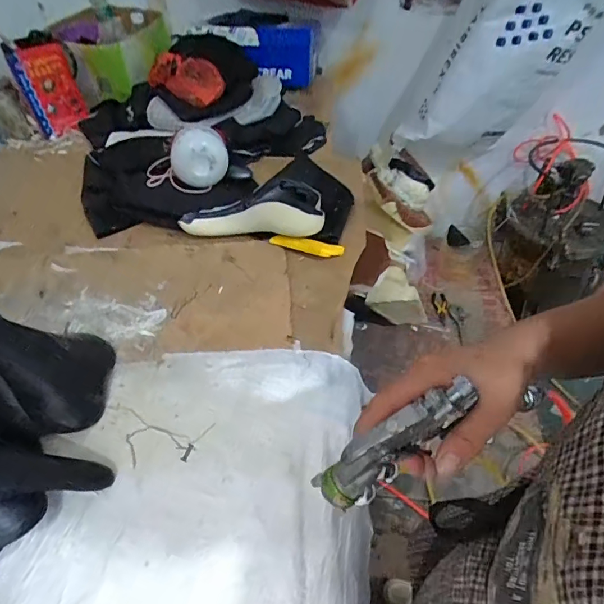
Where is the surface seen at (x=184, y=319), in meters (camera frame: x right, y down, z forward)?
(-0.187, 0.028, 0.709)

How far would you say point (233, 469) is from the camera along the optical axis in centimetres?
57.3

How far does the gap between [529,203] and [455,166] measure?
11.15 inches

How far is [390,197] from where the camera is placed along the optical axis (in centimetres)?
130.3

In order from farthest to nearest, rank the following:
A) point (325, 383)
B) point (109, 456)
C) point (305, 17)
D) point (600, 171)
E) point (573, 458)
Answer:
1. point (600, 171)
2. point (305, 17)
3. point (325, 383)
4. point (109, 456)
5. point (573, 458)

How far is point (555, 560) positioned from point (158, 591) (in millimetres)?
426

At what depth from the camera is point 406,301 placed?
134.4 cm

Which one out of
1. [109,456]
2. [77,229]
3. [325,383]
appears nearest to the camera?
[109,456]

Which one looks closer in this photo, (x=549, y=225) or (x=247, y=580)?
(x=247, y=580)

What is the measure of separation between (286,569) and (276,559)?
1.5 centimetres

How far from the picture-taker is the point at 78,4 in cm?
120.9

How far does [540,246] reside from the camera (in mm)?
1525

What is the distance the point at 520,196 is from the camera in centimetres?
156.7

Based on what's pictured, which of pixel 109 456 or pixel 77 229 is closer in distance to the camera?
pixel 109 456

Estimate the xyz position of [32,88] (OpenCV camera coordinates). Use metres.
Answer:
(-0.595, -0.470, 0.986)

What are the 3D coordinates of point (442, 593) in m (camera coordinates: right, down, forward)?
(0.144, 0.298, 0.458)

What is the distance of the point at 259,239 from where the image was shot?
80.4cm

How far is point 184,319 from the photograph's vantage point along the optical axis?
71.0cm

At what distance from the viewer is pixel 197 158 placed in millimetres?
815

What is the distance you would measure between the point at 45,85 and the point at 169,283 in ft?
2.007

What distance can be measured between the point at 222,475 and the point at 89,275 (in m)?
0.419

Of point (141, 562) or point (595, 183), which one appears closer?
point (141, 562)

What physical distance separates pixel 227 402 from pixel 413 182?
3.088 feet
